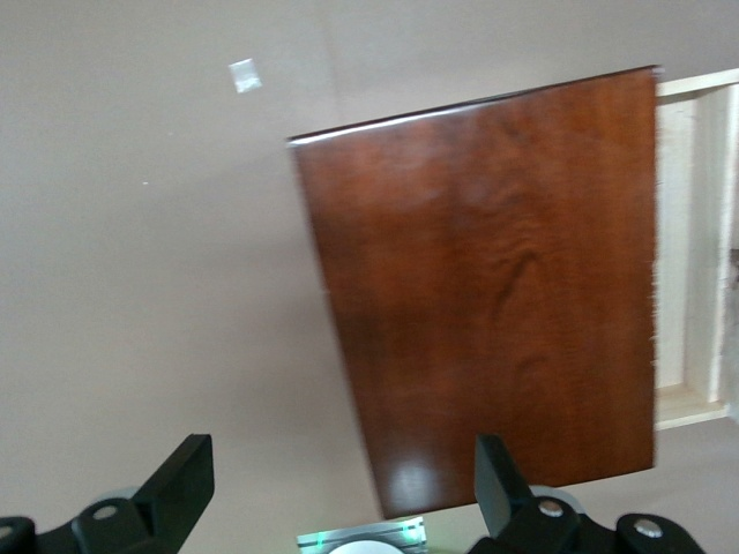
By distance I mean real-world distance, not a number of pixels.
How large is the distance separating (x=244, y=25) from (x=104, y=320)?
38.7 centimetres

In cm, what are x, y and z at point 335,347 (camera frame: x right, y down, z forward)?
(-4.9, 8.6, 58.4)

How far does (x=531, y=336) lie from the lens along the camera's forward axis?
0.36m

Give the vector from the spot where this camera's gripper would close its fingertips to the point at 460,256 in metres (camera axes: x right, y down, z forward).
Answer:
(0.075, -0.081, 0.170)

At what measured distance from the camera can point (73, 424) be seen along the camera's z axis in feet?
1.97

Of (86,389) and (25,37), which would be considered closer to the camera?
(25,37)

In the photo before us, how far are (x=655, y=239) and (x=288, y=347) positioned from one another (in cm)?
42.3

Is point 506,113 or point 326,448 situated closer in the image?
point 506,113

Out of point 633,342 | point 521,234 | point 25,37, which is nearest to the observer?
point 521,234

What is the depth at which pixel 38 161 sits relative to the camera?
49.7cm

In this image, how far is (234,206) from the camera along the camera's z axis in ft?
1.72

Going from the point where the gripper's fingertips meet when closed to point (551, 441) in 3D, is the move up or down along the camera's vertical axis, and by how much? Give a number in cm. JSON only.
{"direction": "down", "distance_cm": 7.9}

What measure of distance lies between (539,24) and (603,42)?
0.244 ft

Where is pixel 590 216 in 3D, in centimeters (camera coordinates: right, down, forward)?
(16.0, -4.8, 32.9)

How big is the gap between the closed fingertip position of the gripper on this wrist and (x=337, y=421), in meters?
0.47

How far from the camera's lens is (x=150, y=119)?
48.9 cm

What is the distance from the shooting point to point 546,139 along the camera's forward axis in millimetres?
310

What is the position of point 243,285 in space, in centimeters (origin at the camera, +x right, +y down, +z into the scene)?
(-16.1, 0.4, 55.2)

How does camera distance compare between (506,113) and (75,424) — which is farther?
(75,424)

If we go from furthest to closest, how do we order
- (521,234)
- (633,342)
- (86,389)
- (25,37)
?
1. (86,389)
2. (25,37)
3. (633,342)
4. (521,234)

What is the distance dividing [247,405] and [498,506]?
534 mm

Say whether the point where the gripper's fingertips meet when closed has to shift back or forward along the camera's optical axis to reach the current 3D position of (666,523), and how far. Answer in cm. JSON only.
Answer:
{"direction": "back", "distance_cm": 6.8}

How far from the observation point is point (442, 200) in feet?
1.05

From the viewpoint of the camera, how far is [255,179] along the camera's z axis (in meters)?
0.51

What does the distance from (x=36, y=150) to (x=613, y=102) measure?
573mm

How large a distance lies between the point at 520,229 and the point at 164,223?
40.6cm

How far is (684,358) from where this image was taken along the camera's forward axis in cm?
47.4
